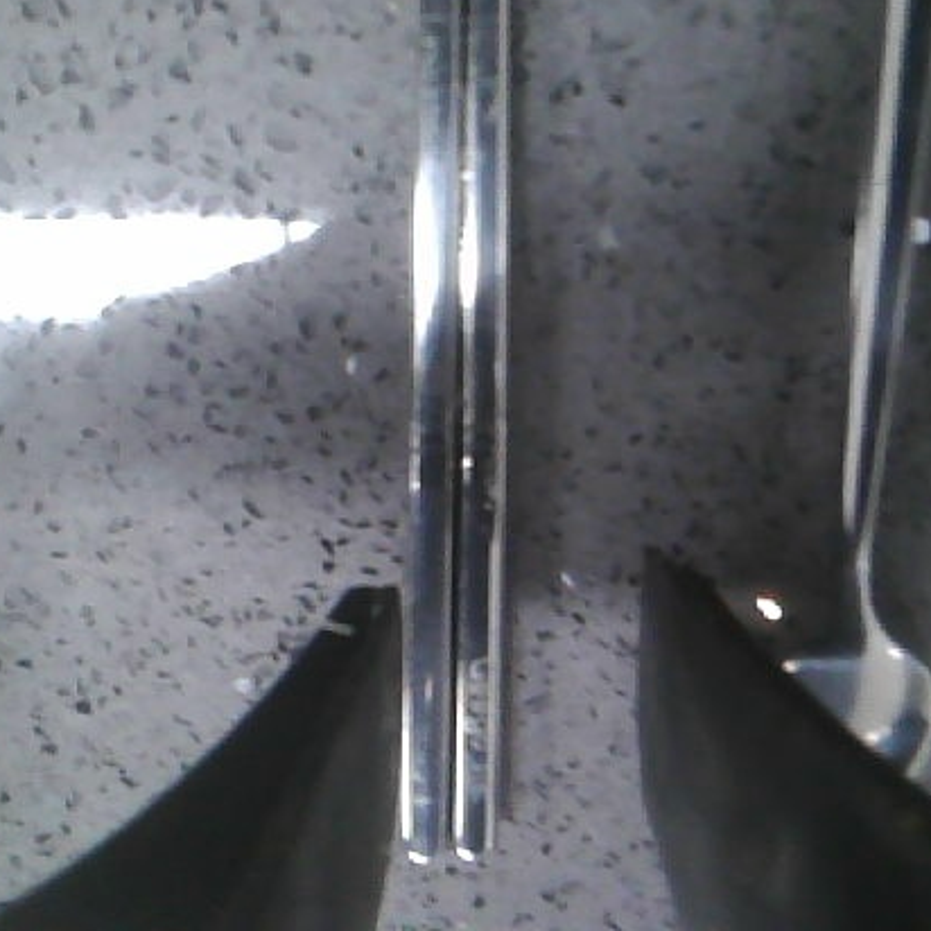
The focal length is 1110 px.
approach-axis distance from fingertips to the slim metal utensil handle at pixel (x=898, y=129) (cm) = 3.9
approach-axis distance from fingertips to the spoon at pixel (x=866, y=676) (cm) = 3.5
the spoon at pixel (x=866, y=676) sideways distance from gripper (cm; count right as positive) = 4.8
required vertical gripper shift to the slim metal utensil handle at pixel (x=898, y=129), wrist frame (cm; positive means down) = -5.0
